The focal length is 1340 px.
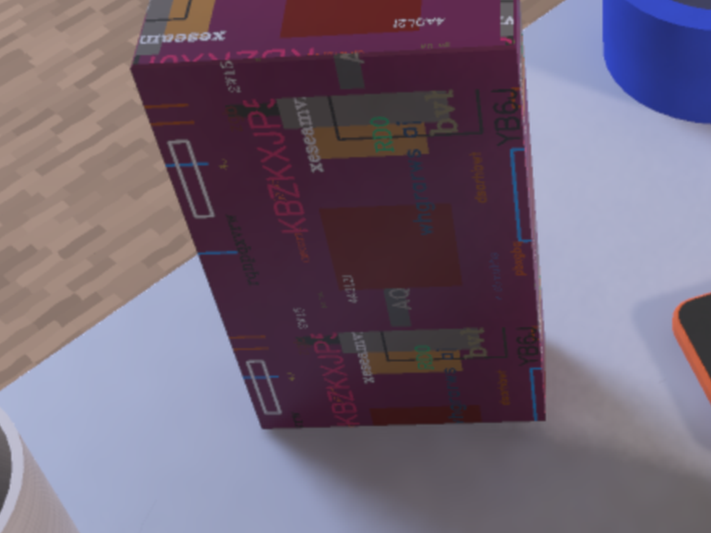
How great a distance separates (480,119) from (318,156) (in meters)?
0.046

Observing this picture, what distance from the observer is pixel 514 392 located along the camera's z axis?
0.440 metres

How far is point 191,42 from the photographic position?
1.146ft

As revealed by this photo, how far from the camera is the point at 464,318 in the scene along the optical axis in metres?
0.412

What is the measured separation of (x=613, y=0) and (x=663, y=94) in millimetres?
43

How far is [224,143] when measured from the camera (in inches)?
14.34

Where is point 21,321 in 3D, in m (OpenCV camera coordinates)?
(-0.384, 0.064, 1.587)

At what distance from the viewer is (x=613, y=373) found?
0.460m

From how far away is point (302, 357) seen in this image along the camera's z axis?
0.434 metres

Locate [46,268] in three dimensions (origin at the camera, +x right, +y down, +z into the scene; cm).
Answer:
(-36.7, 0.2, 163.8)

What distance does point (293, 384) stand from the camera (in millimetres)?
446

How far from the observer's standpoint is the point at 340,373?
1.440 ft
